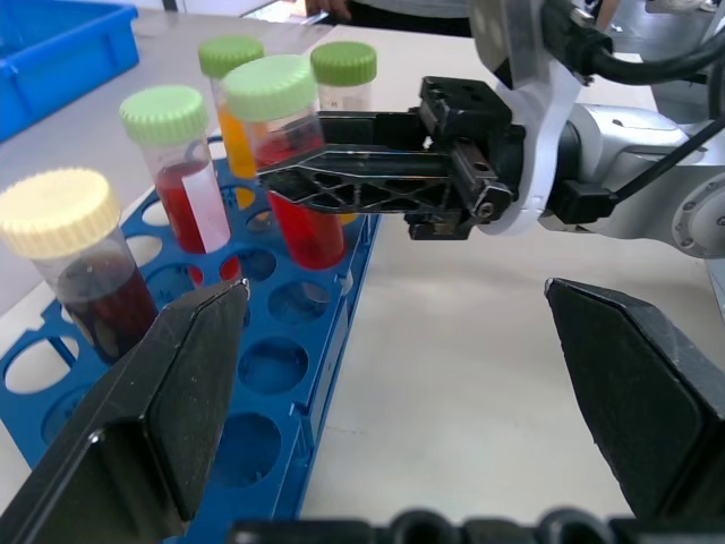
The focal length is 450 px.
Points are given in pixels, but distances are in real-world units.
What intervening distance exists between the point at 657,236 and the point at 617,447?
0.177 meters

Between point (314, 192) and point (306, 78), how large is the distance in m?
0.042

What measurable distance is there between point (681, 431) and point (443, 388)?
0.527 ft

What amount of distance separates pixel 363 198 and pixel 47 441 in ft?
0.480

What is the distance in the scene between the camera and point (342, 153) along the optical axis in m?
0.170

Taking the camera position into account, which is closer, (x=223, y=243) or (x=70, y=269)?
(x=70, y=269)

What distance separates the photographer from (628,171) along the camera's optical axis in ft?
0.625

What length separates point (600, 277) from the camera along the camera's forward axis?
269 mm

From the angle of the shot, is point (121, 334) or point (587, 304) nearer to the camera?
point (587, 304)

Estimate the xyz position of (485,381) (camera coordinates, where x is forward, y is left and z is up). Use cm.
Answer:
(22.1, -6.1, -5.3)

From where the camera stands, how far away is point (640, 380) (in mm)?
70

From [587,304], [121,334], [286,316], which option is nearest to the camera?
[587,304]

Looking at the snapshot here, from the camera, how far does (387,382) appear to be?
22.3 cm

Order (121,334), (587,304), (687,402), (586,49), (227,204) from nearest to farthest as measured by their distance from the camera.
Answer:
(687,402) < (587,304) < (586,49) < (121,334) < (227,204)

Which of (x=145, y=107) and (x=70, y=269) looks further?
(x=145, y=107)

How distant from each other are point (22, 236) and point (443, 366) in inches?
7.14

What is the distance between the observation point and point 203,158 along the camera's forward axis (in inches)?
7.69

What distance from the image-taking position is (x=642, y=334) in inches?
2.79

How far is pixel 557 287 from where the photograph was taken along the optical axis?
0.319 ft

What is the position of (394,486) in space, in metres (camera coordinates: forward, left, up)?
(0.187, -0.014, -0.089)

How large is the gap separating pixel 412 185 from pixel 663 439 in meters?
0.126

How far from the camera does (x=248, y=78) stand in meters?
0.165

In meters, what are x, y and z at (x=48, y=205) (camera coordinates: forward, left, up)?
(0.136, 0.096, 0.021)
